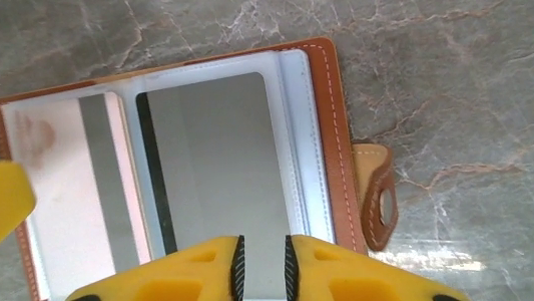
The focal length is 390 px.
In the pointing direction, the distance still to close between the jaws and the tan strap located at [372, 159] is 50 mm.
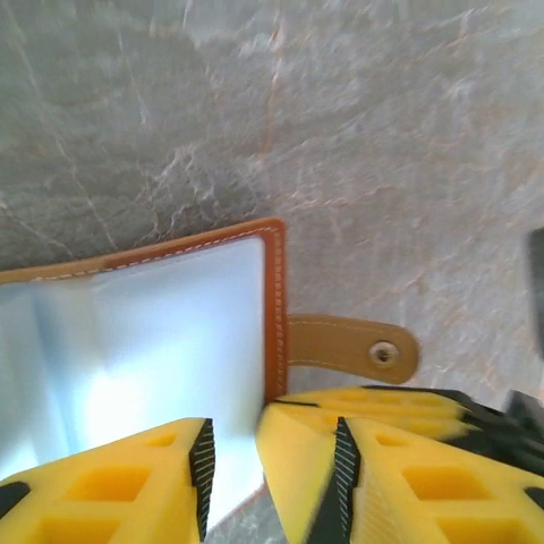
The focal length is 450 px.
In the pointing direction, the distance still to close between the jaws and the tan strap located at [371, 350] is 52 mm.
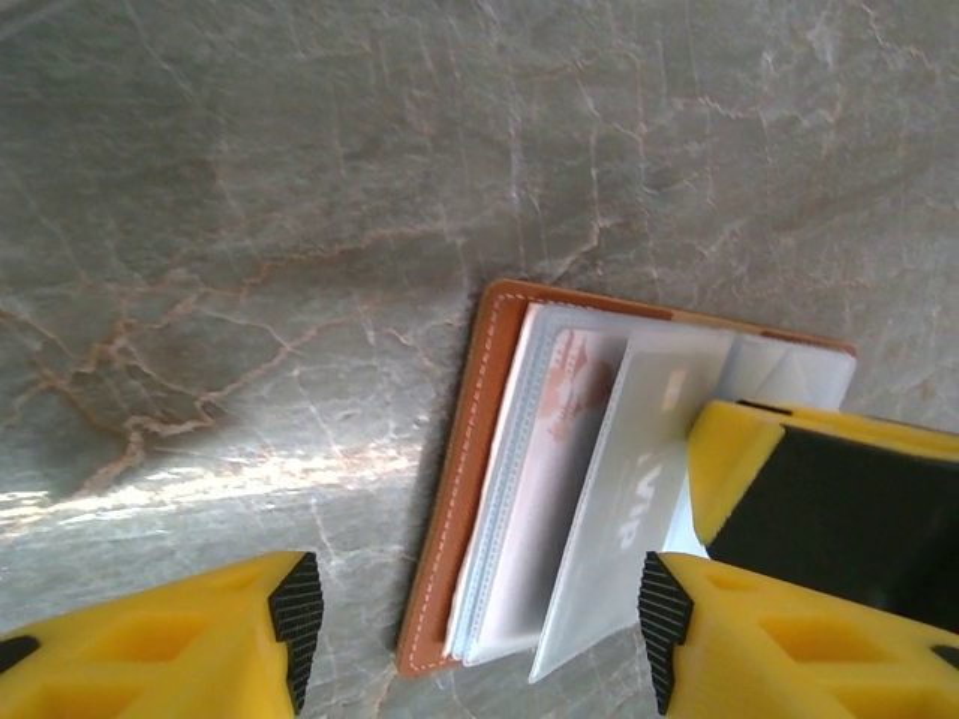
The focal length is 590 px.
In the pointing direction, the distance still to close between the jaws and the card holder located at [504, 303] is 52 mm.
